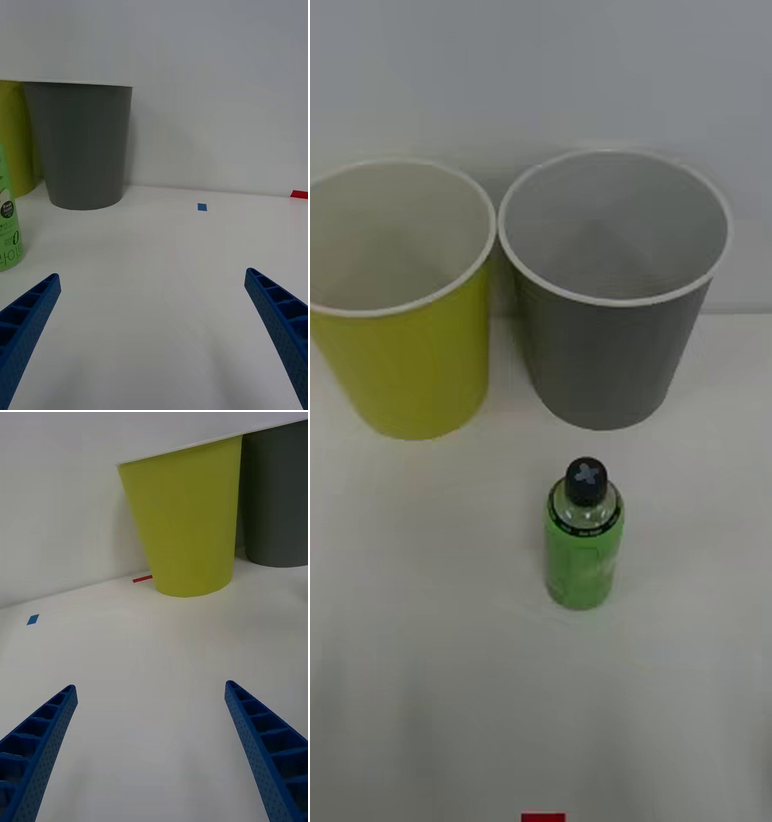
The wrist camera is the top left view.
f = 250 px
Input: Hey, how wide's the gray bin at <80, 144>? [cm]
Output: 16.9 cm
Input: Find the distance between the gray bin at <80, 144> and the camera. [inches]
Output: 17.1 in
